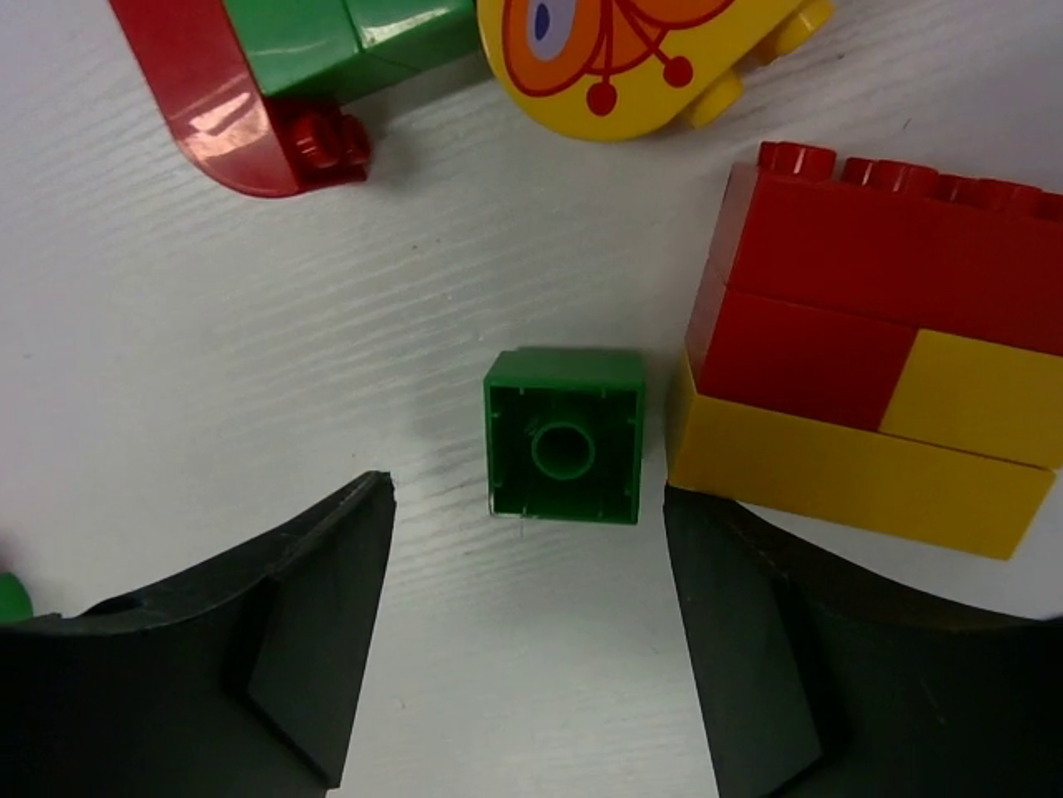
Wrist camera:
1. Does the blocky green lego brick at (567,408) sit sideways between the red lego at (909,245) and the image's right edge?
no
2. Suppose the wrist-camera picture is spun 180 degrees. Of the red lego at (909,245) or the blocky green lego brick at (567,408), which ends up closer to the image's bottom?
the red lego
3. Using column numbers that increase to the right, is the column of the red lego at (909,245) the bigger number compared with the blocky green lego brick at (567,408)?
yes
